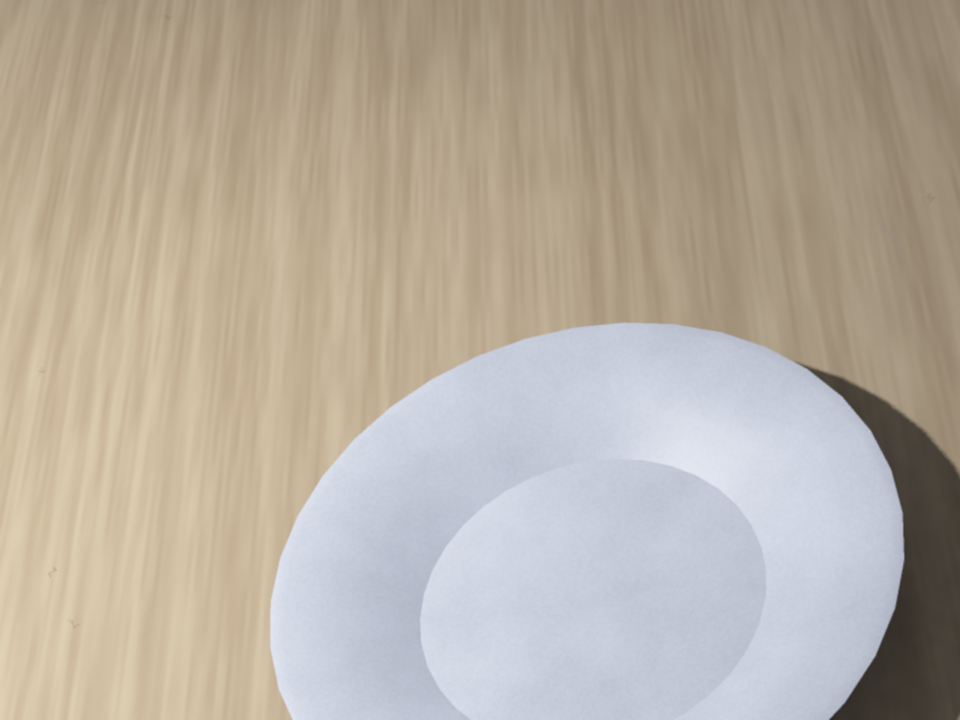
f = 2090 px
Can you estimate how far the plate seen at column 595, row 541 is from point column 790, row 430? -> 53 millimeters
Which is at less depth: point column 607, row 98 or point column 790, row 430? -> point column 790, row 430
Give me the direct distance from point column 607, row 98 to point column 828, row 503. -> 181 millimeters
Estimate the true distance between point column 446, row 382 and point column 709, row 446. -> 69 millimeters
How far away from the viewer does the plate seen at column 595, row 541 sit? -> 494 millimeters
Please compute the straight-line distance between point column 817, row 233 and point column 557, row 397. -> 88 millimeters
what depth is point column 817, row 233 at -> 551 millimeters
